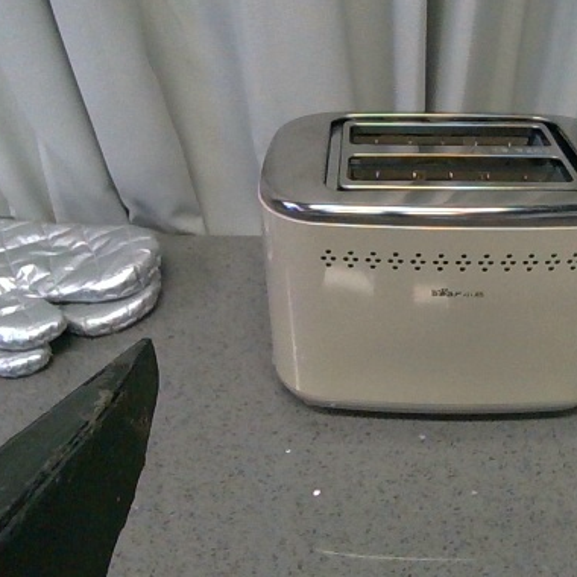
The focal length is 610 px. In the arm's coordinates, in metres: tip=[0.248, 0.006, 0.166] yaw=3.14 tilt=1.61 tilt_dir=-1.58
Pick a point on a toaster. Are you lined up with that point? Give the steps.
Toaster: pixel (454, 254)
Where the gripper would land if it went straight down: below the image
Offset right in the image ~ 0.053 m
Offset up in the image ~ 0.223 m
Image right, in the arm's axes = (cos(yaw), sin(yaw)) = (cos(3.14), sin(3.14)) = (-1.000, 0.002)
Image up, in the arm's axes = (-sin(yaw), cos(yaw)) = (-0.002, -1.000)
Move = offset right * image right + offset up * image up = 0.053 * (-1.000, 0.002) + 0.223 * (-0.002, -1.000) = (-0.053, -0.223) m
New position = tip + move = (0.248, 0.006) + (-0.053, -0.223) = (0.195, -0.217) m
Length of the move = sqrt((-0.053)**2 + (-0.223)**2) = 0.229 m
Lined up (within 0.02 m)? 0.229 >= 0.02, so no
